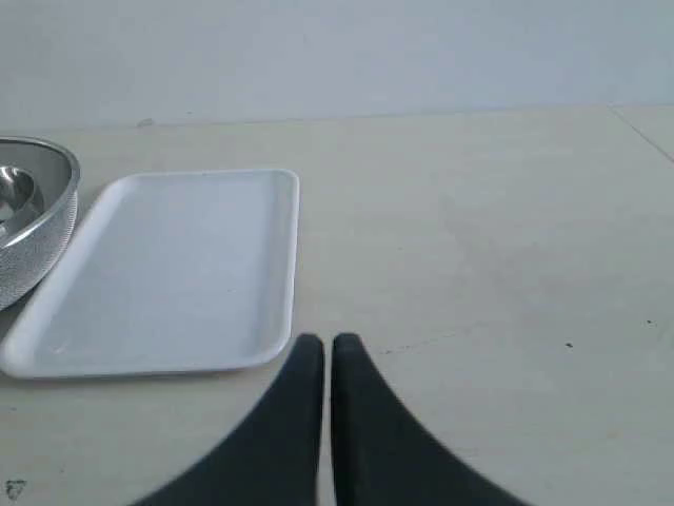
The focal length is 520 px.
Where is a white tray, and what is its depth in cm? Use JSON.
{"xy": [172, 279], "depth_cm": 42.4}
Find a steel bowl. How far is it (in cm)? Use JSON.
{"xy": [38, 169], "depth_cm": 45.1}
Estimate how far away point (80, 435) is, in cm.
31.2
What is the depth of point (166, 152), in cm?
62.2
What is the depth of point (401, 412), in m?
0.08
